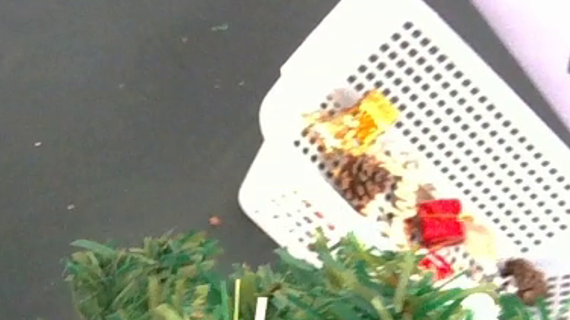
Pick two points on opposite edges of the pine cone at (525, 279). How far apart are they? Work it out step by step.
Actual size ≈ 4.4 cm
Edge pixels: (507, 261), (543, 297)
Size in the image = √((543 - 507)² + (297 - 261)²) = 51 px
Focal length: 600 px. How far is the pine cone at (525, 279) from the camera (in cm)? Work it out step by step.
Depth = focal length · actual size / size in the image = 600 · 4.4 / 51 = 51.8 cm
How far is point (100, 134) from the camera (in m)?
0.41
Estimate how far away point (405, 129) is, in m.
0.56
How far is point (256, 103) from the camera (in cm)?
50.5
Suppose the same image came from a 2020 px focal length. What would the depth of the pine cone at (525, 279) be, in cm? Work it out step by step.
Depth = focal length · actual size / size in the image = 2020 · 4.4 / 51 = 174.3 cm
